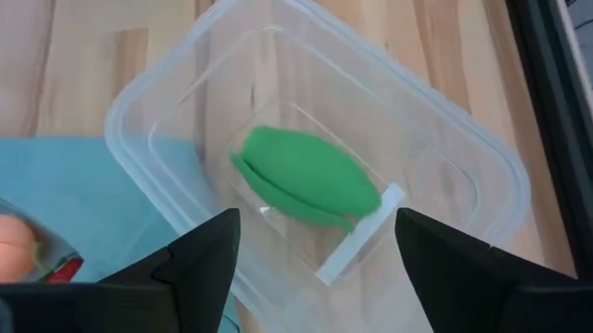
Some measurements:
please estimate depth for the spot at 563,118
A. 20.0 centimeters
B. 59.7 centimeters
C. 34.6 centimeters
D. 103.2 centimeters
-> A
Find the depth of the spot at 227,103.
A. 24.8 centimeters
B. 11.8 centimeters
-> A
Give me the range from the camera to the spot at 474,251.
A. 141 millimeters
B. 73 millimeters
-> B
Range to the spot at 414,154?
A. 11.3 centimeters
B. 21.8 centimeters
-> B
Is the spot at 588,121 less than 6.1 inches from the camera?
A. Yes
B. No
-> B
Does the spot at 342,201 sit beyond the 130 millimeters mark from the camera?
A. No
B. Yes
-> B
